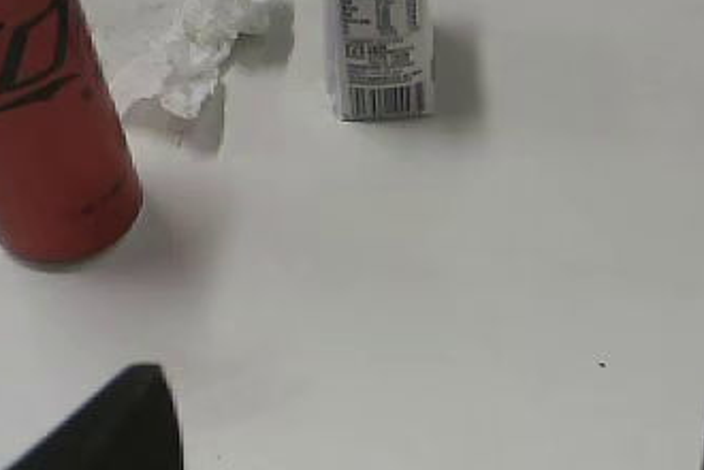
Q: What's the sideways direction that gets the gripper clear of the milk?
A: Right
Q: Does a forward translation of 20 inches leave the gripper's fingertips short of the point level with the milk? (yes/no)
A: No
